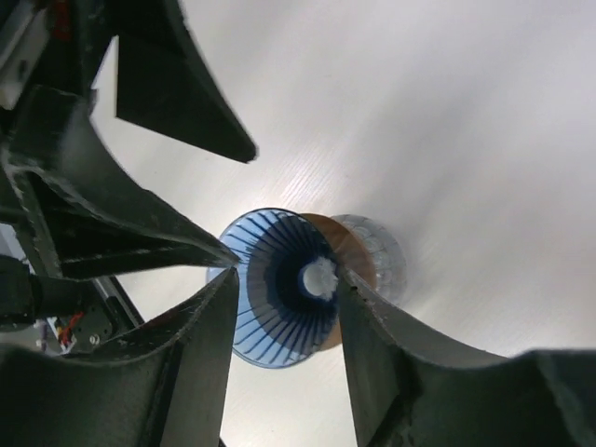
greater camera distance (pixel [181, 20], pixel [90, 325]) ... pixel [90, 325]
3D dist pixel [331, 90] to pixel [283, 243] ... 20 centimetres
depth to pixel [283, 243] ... 26 centimetres
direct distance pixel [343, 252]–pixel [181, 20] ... 17 centimetres
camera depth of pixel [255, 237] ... 25 centimetres
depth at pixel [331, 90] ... 38 centimetres
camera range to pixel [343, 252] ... 25 centimetres
